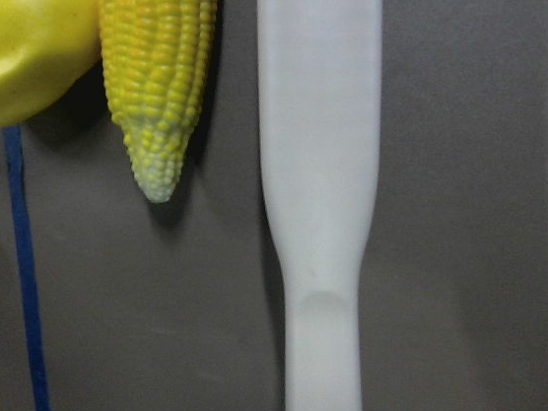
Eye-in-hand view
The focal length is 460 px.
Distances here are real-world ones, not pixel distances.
Distance from the point at x=205, y=208 to the point at x=295, y=73?
=> Approximately 10.7 centimetres
Estimate, in the real 3D scene, the distance from the point at x=155, y=284 to the point at x=506, y=55.
=> Approximately 18.7 centimetres
Range to the point at x=506, y=55?
=> Approximately 18.3 centimetres
Which is nearer to the camera, would you say: the point at x=155, y=284 or the point at x=346, y=374?
=> The point at x=346, y=374
How far away does the point at x=205, y=208 sit from the point where this was shot?
=> Approximately 21.5 centimetres
Compare the depth of the point at x=295, y=73 and the point at x=44, y=401; which is closer to the camera?
=> The point at x=295, y=73
Based on this photo, what's the distance between the point at x=145, y=267 and the point at x=44, y=401?
=> Approximately 9.6 centimetres
